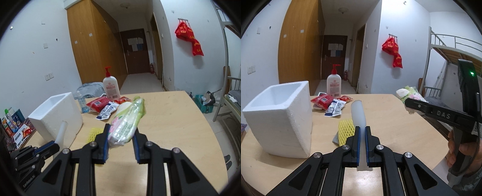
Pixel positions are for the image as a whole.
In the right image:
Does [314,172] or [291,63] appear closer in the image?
[314,172]

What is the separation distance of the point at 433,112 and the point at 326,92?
2.75m

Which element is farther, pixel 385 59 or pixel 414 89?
pixel 385 59

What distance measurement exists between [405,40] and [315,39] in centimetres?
218.5

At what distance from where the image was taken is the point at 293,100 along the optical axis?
143 millimetres

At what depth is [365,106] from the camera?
49.2 centimetres

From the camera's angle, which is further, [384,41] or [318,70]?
[318,70]

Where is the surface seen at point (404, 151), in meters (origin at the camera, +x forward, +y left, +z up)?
(0.253, -0.138, -0.151)

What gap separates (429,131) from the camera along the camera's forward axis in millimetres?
345

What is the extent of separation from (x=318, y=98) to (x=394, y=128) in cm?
35.6

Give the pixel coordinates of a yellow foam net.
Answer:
(346,129)

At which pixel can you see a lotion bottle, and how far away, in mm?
(334, 84), 476 mm

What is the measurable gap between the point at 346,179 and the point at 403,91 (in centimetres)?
25.1

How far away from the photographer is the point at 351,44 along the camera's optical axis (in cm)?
313.8

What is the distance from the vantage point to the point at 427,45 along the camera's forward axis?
163.0 centimetres

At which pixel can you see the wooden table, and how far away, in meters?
[399,120], 0.407 meters

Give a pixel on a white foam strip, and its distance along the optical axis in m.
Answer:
(358, 113), 0.134 m

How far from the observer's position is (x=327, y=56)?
133.83 inches

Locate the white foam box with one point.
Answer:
(279, 120)

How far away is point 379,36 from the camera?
1.32 meters

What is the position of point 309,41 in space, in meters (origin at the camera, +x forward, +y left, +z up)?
(1.253, 1.025, 1.229)

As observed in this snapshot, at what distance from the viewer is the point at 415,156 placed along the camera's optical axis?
0.201 feet
